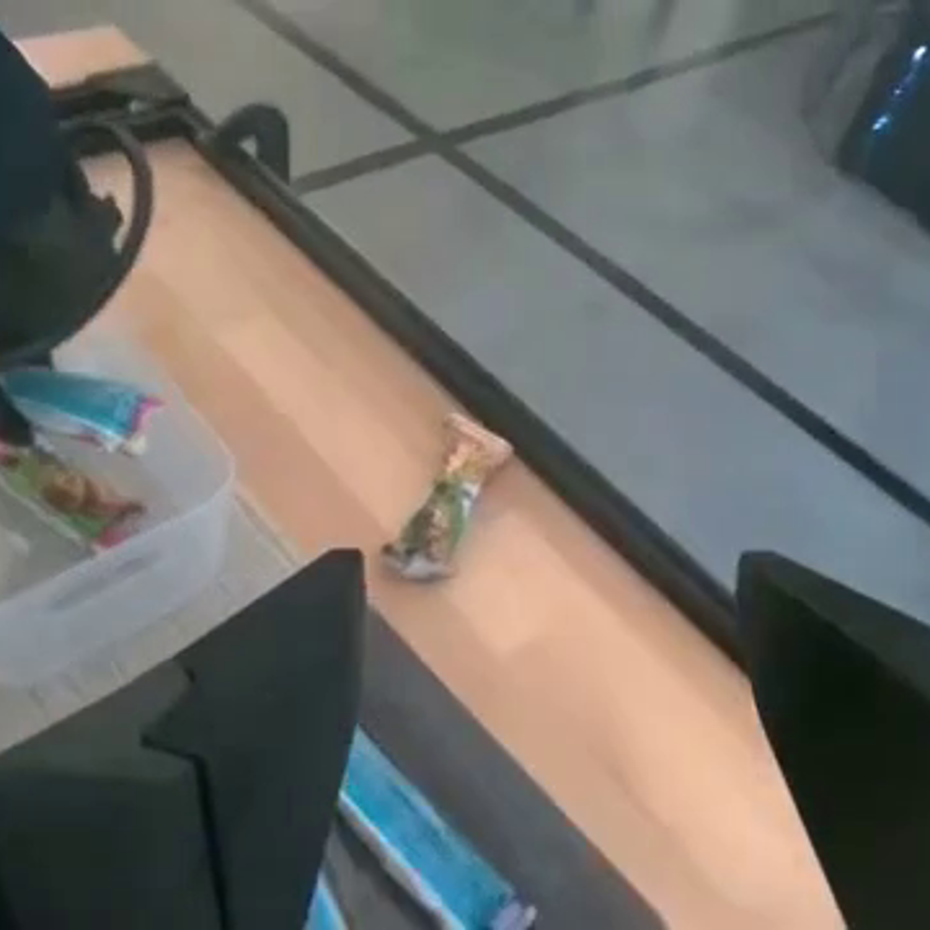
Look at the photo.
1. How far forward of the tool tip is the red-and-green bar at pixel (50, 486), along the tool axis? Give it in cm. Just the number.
30.5
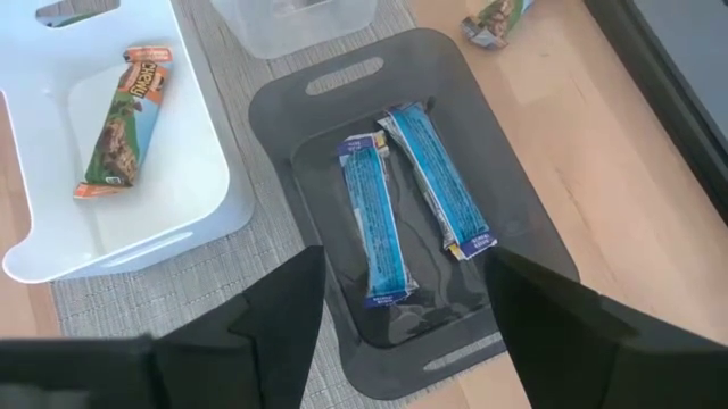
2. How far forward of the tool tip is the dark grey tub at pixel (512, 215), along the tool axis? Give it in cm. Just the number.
12.7
